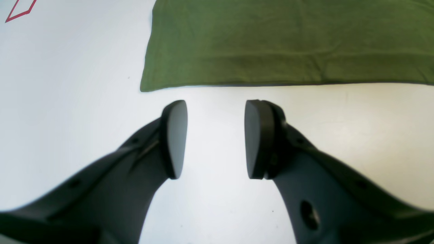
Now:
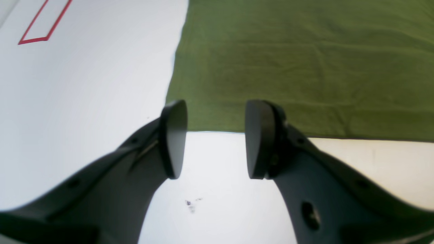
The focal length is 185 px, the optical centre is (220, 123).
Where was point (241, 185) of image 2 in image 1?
[221, 134]
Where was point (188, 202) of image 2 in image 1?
hidden
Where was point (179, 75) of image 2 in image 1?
[158, 34]
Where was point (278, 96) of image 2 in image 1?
[257, 48]
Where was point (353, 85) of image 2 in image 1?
[332, 32]
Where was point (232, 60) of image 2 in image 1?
[211, 15]
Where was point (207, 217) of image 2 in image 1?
[189, 164]
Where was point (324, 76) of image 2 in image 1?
[303, 25]
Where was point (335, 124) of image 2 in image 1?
[312, 71]
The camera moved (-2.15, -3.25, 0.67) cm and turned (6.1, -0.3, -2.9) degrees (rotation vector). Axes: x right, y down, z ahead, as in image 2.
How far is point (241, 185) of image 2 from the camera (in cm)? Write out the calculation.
Same point in image 1: (221, 134)
Lens distortion: small
Corrected for the turn = (221, 134) rotated by (-6.1, 0.3, 2.9) degrees = (221, 154)
Parallax in y = 154 - 185 = -31 px
Pixels from centre = 154 - 123 = 31 px
Depth = (focal length * move down - pixels from centre * move ahead) / parallax = (185 * (-3.25) - 31 * 0.67) / (-31) = (-601.25 - 20.77) / (-31) = -622.02 / (-31) = 20.1 cm
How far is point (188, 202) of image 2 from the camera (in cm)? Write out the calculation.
Same point in image 1: hidden, so can't triangulate
Estimated depth: about 19.4 cm
